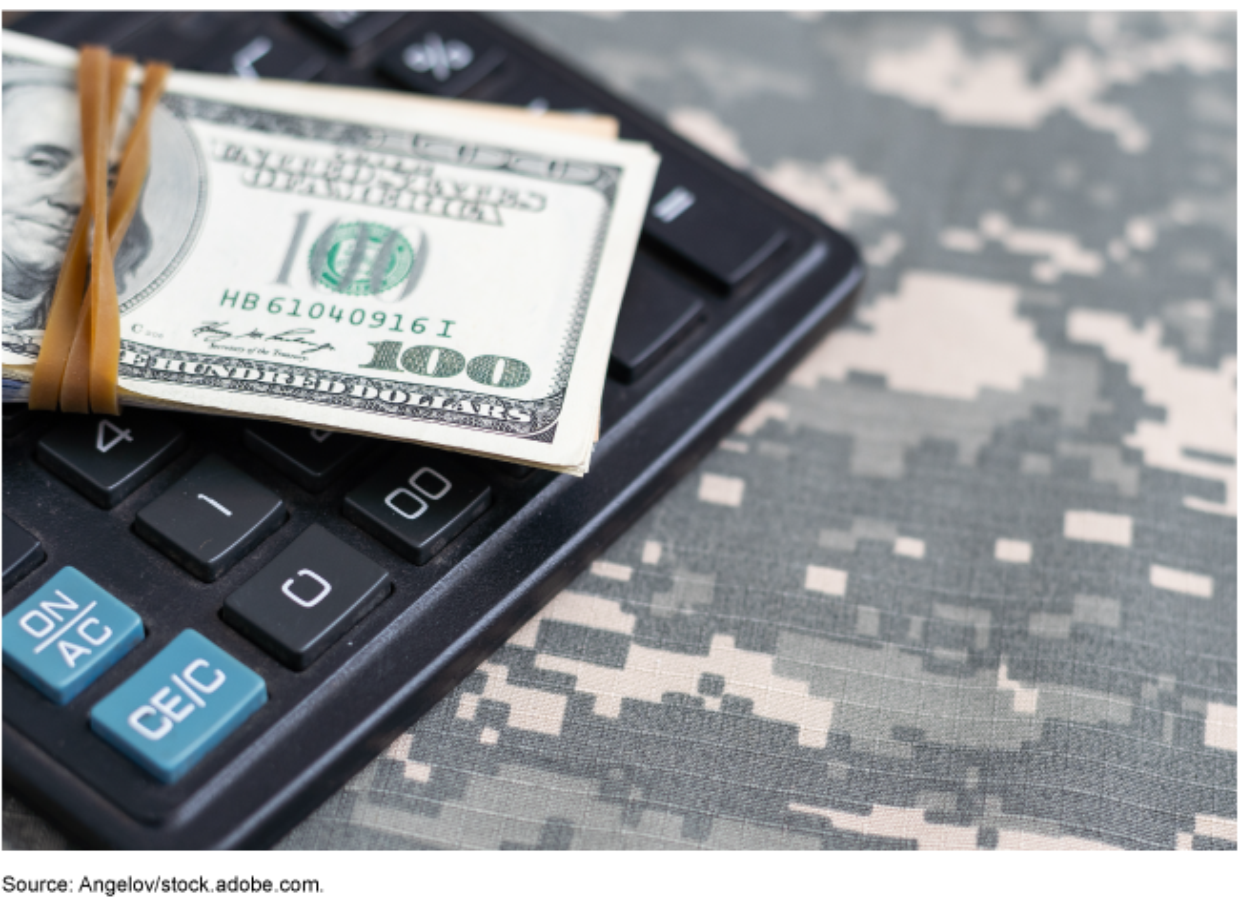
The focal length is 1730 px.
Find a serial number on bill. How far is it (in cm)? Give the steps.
Location: (336, 313)
Edge pixels: (222, 298), (450, 330)
Apparent span = √((450 − 222)² + (330 − 298)²) = 230 px
Physical span ≈ 4.4 cm
Depth = focal length × physical span ÷ apparent span = 1730 × 4.4 ÷ 230 = 33.1 cm
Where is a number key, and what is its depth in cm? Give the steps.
Location: (307, 597)
Edge pixels: (241, 632), (374, 563)
Apparent span = √((374 − 241)² + (632 − 563)²) = 150 px
Physical span ≈ 2.6 cm
Depth = focal length × physical span ÷ apparent span = 1730 × 2.6 ÷ 150 = 30.0 cm
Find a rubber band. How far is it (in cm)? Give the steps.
Location: (96, 214)
Edge pixels: (81, 412), (100, 50)
Apparent span = √((100 − 81)² + (412 − 50)²) = 362 px
Physical span ≈ 7.1 cm
Depth = focal length × physical span ÷ apparent span = 1730 × 7.1 ÷ 362 = 33.9 cm
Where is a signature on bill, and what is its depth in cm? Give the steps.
Location: (284, 336)
Edge pixels: (193, 330), (334, 348)
Apparent span = √((334 − 193)² + (348 − 330)²) = 142 px
Physical span ≈ 2.7 cm
Depth = focal length × physical span ÷ apparent span = 1730 × 2.7 ÷ 142 = 32.9 cm
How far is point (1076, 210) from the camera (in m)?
0.40
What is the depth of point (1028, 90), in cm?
42.0
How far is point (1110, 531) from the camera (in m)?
0.34
